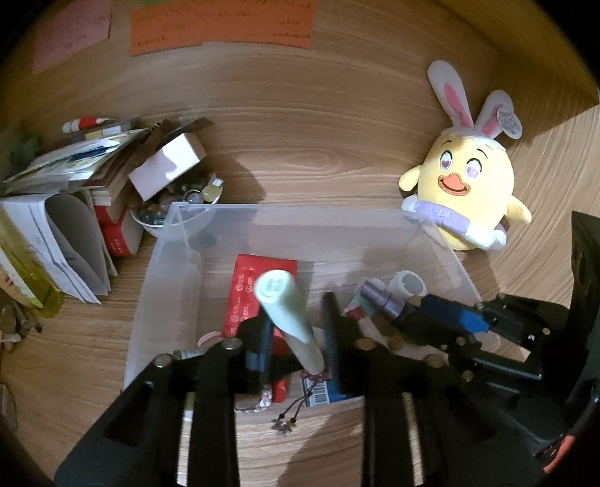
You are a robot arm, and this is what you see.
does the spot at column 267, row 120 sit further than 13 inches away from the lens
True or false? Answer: false
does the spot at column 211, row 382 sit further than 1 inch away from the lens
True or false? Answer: true
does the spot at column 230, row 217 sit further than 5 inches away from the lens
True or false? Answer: true
